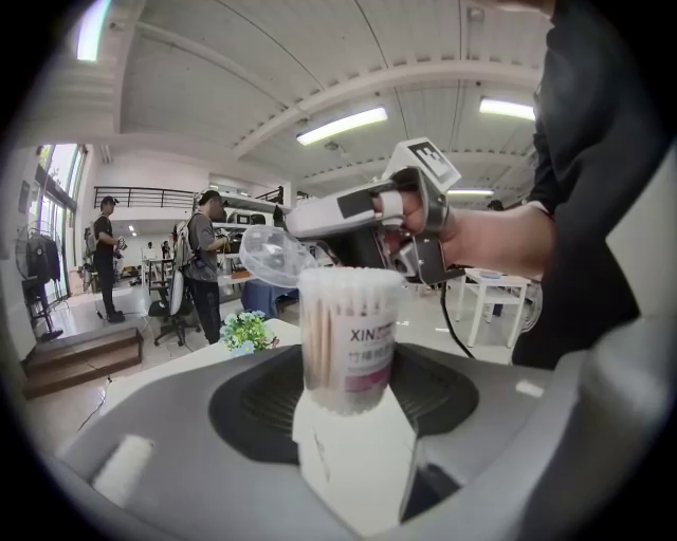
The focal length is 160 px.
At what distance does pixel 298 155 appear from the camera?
105.83 inches

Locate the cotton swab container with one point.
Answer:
[348, 328]

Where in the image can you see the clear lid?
(269, 256)

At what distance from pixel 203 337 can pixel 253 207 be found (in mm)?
2190

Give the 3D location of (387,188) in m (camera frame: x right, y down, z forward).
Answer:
(0.041, -0.071, 0.129)

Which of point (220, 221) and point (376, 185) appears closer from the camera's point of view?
point (376, 185)

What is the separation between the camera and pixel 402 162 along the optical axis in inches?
5.37

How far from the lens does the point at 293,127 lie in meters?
1.850

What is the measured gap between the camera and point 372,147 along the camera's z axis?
2.431m

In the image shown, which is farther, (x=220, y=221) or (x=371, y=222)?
(x=220, y=221)

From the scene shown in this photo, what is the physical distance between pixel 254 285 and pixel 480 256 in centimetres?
204.0

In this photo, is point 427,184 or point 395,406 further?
point 395,406

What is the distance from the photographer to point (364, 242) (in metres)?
0.153

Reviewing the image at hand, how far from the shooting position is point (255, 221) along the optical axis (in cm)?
241.4

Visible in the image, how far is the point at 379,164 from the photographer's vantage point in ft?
9.594

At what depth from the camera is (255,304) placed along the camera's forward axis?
1786 mm

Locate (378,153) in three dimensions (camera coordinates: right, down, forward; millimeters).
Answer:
(726, -2223, 2640)

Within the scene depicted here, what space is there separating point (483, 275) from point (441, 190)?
196.4 cm

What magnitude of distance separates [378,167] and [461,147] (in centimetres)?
166.6
